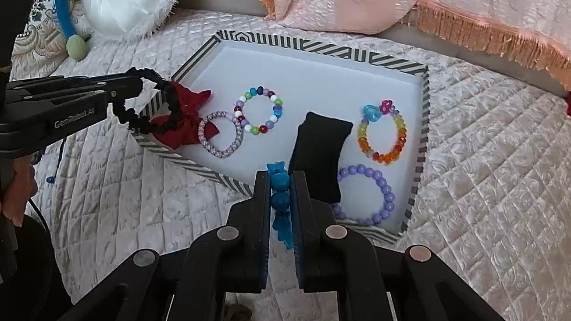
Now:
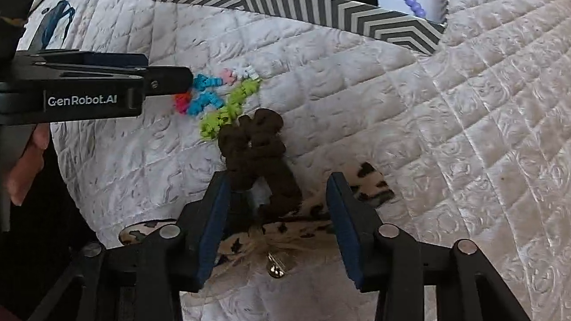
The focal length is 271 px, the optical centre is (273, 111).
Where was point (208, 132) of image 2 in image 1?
hidden
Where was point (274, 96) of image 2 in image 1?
hidden
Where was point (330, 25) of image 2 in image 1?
hidden
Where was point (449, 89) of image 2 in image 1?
hidden
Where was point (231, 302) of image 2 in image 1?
out of view
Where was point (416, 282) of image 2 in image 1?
on the gripper
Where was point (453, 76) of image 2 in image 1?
hidden
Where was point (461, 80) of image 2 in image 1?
hidden
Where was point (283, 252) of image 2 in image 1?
out of view
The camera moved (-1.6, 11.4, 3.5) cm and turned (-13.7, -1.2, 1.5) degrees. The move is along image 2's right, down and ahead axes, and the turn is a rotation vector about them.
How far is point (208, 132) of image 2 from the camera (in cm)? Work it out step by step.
Match in image 1: hidden, so can't triangulate
Estimated depth ≈ 17.3 cm
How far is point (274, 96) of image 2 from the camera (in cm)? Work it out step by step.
Match in image 1: hidden, so can't triangulate
Estimated depth ≈ 20.1 cm
